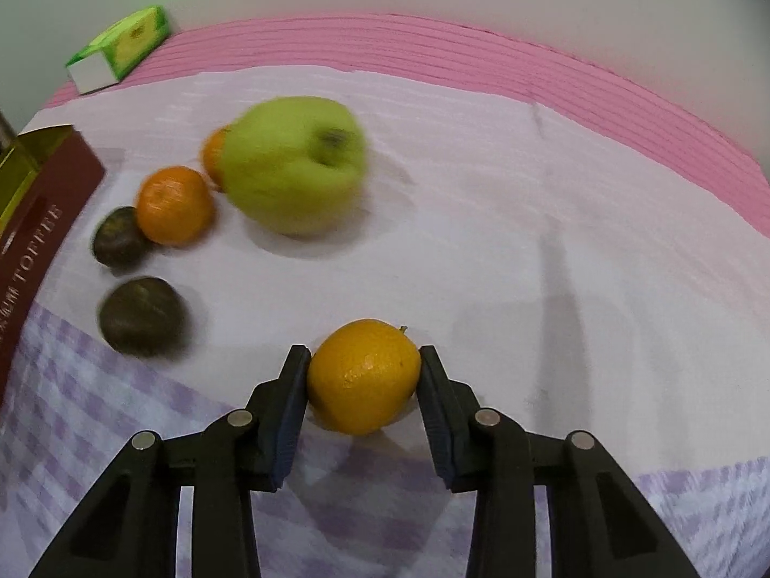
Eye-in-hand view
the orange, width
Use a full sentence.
The orange measures 3.4 cm across.
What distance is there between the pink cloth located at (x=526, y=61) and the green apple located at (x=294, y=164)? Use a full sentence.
The Euclidean distance from the pink cloth to the green apple measures 27.9 cm.
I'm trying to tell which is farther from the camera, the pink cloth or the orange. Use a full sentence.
Of the two, the pink cloth and the orange, the farther is the pink cloth.
